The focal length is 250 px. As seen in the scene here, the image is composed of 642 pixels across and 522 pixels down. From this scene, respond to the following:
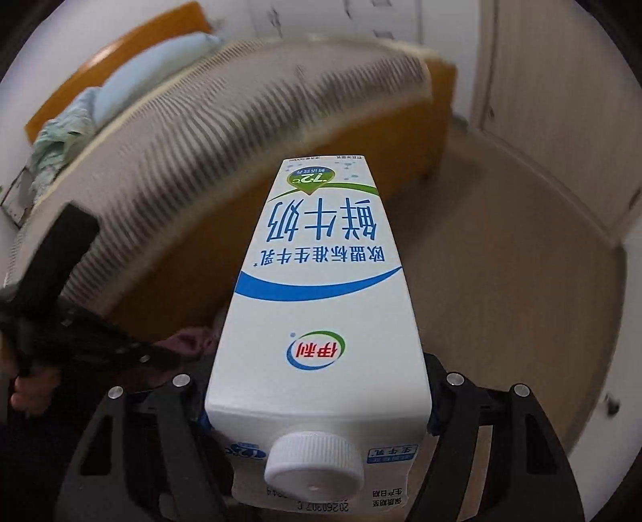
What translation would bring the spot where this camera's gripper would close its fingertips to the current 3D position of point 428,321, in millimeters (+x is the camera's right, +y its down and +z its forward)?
(250, 89, 390)

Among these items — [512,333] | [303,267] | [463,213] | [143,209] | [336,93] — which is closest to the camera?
[303,267]

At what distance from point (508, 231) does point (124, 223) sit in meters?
0.905

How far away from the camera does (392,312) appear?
0.083m

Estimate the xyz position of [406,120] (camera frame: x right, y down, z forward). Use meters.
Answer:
(0.176, -0.296, 0.416)

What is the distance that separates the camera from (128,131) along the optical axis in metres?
0.437

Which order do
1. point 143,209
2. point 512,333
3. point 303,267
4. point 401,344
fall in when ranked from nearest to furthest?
point 401,344
point 303,267
point 143,209
point 512,333

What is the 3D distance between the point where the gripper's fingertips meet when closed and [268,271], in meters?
0.051

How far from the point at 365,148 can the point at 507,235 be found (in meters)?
0.541

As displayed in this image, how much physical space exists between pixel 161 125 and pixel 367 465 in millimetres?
552

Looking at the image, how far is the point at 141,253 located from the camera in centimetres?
25.8

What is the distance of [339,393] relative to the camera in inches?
2.46

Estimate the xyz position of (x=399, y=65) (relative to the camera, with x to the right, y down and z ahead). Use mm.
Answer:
(144, -363, 318)

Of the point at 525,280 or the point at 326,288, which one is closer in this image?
the point at 326,288

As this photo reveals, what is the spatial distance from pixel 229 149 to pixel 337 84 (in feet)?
0.611

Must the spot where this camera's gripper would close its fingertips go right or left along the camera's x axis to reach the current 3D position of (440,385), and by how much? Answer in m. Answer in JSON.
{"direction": "right", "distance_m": 0.040}

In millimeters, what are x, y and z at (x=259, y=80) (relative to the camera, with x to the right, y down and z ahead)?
(-107, -329, 338)

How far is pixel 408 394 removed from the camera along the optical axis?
61 mm

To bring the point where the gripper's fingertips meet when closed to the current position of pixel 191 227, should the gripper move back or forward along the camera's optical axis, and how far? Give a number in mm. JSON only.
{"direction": "forward", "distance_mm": 160}

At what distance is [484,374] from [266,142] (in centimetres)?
61.2

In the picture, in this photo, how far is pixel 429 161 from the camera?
2.068ft

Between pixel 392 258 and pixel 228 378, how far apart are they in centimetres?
7.8

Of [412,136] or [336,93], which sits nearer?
[336,93]

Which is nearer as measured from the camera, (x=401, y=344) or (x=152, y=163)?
(x=401, y=344)

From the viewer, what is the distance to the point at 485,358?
444 millimetres

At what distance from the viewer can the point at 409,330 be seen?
77 millimetres

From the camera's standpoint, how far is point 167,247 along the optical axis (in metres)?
0.281
